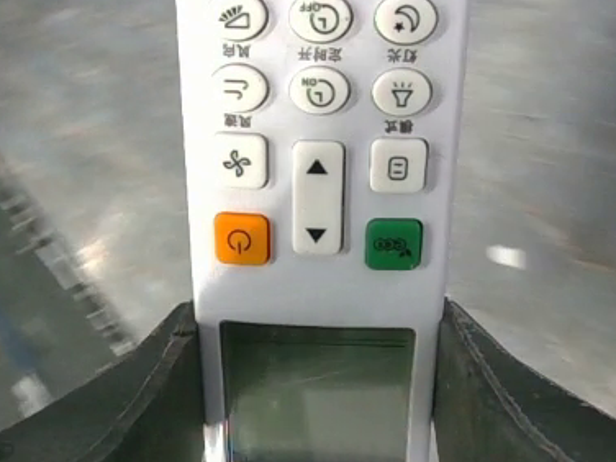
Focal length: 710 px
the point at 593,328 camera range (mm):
214
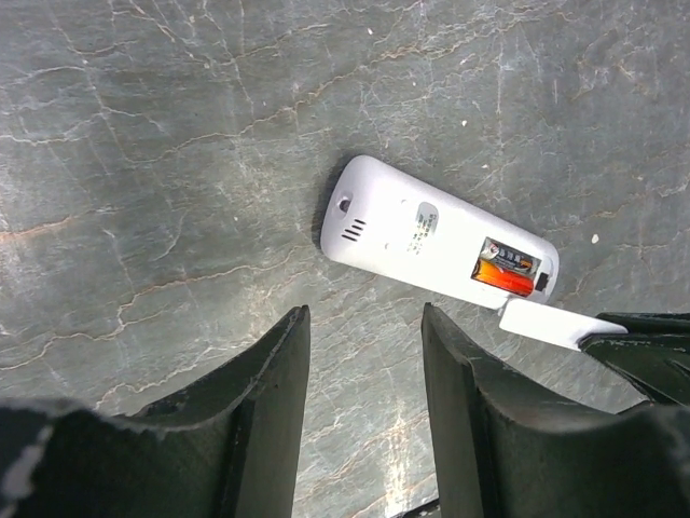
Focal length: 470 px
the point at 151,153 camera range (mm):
161
